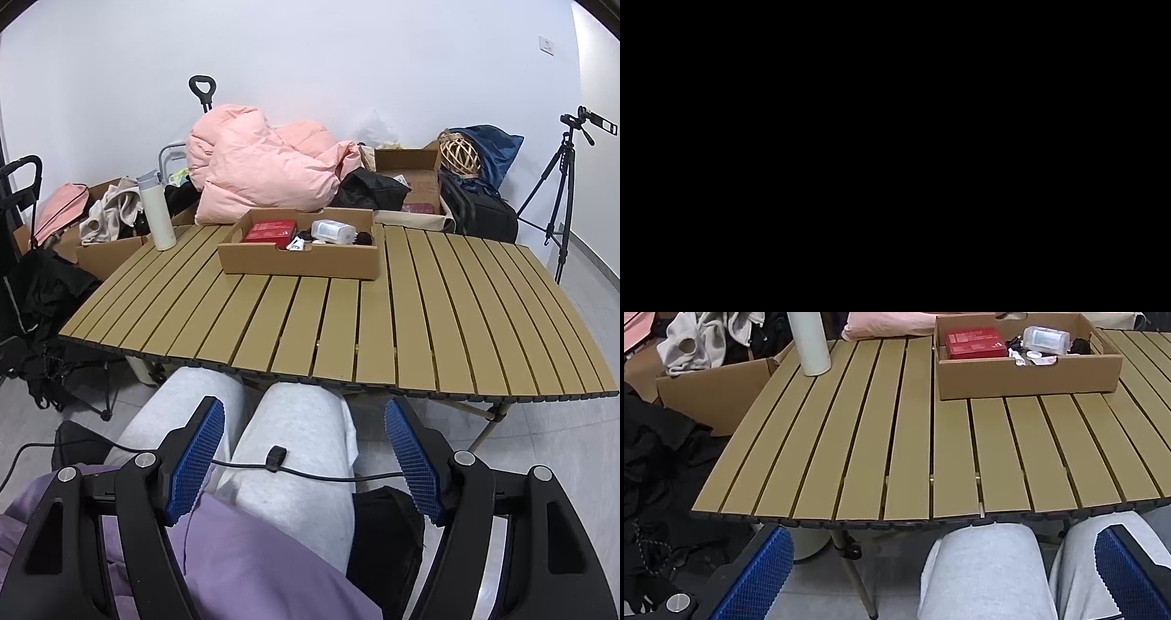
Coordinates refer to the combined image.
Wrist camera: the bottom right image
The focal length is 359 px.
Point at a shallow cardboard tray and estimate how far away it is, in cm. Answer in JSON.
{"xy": [1026, 388], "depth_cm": 55.7}
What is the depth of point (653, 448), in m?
0.59
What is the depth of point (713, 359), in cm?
77.3
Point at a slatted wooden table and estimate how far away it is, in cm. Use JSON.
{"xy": [1003, 455], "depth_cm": 46.1}
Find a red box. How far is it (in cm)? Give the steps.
Pixel: (974, 341)
Endpoints: (946, 344), (1004, 342)
Size in pixels = √((1004 - 946)² + (344 - 342)²) = 58 px
Physical size ≈ 10.6 cm
Depth = focal length · physical size / size in pixels = 359 · 10.6 / 58 = 65.6 cm
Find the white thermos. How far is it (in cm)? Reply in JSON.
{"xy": [805, 319], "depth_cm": 60.4}
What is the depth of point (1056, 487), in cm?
41.4
